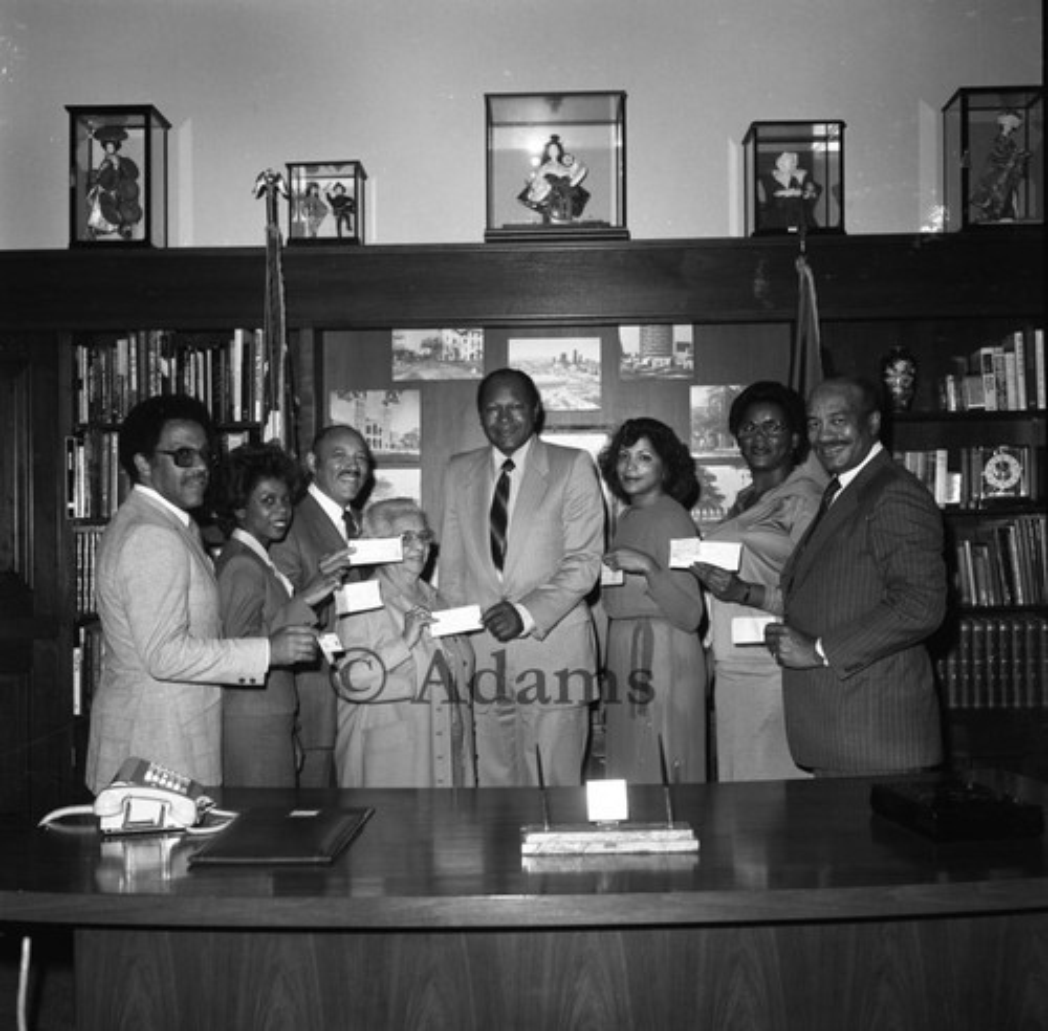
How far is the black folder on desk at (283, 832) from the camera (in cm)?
222.5
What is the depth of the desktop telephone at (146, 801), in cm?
230.9
